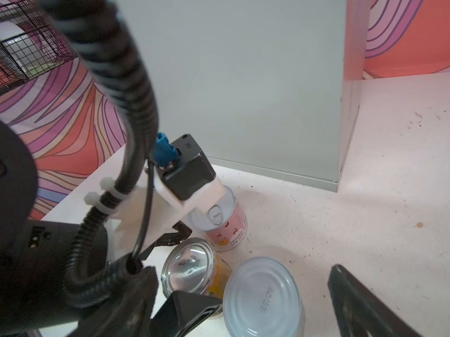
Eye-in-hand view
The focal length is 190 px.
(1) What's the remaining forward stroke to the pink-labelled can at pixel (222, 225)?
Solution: Projected onto the approach axis, the distance from the fingertips to the pink-labelled can at pixel (222, 225) comes to 5.2 inches.
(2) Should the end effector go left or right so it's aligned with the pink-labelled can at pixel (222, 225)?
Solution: In this image, the pink-labelled can at pixel (222, 225) sits on the gripper's left.
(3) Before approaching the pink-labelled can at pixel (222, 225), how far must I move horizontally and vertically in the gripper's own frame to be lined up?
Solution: To center the pink-labelled can at pixel (222, 225) on the tool axis, the gripper moves 0.9 inches left and 3.6 inches down.
